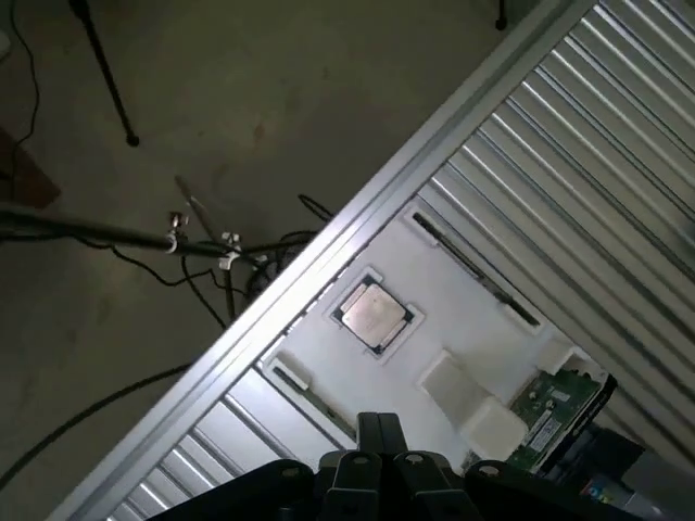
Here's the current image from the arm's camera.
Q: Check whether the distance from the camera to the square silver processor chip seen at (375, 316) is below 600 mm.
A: yes
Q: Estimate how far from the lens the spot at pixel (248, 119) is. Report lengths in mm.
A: Around 1255 mm.
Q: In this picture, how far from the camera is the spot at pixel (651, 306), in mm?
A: It's about 371 mm away.
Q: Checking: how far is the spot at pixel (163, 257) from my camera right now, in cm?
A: I'd say 123.3 cm.
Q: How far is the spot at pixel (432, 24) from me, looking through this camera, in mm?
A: Looks like 1269 mm.
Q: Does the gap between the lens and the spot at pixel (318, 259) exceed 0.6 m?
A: no
